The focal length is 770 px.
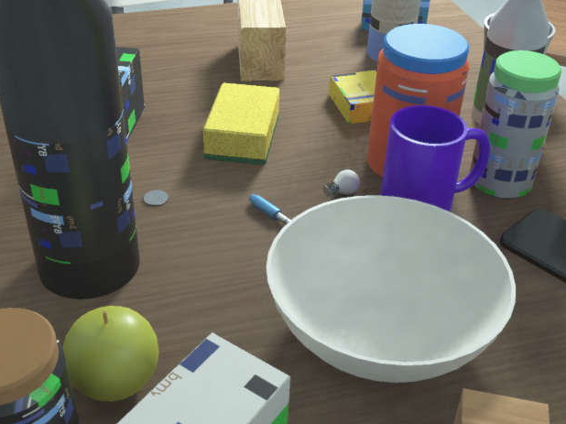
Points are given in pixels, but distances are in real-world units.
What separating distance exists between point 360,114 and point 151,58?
0.297 meters

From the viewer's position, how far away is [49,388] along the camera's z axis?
452 mm

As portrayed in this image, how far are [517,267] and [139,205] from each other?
0.357 meters

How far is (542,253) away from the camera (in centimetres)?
69.0

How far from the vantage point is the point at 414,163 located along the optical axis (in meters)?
0.666

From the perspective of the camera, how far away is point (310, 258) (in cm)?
64.2

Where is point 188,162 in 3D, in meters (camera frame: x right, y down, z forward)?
(-0.099, -0.052, 0.800)

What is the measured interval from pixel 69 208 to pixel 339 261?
22.9 cm

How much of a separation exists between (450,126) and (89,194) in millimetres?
330

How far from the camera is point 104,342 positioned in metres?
0.523

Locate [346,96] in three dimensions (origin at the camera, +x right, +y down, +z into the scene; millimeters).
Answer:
(72, -131, 865)

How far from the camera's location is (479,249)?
2.037ft

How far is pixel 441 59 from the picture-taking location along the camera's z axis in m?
0.690

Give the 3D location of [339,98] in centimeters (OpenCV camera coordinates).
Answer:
(6.5, -13.1, 88.5)

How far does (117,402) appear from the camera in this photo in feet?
1.829

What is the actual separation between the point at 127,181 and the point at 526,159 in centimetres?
37.6

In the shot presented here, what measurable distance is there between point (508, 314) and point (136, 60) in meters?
0.487

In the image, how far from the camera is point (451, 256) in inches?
25.26
